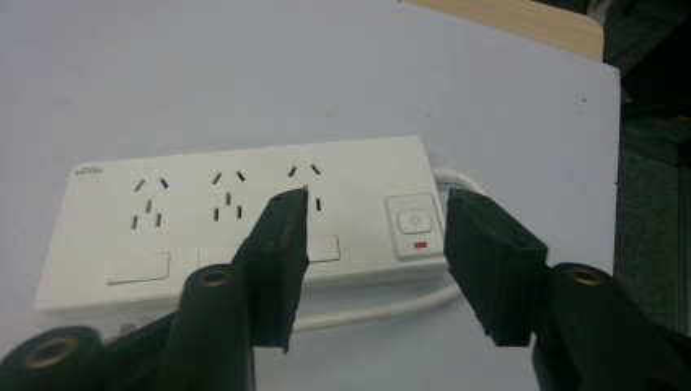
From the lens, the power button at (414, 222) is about 19.6 cm away.
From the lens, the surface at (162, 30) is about 30.3 cm away.
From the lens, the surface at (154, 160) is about 21.1 cm away.
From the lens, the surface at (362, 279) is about 19.1 cm away.
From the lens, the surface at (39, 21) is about 30.3 cm away.
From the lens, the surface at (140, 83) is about 27.3 cm away.
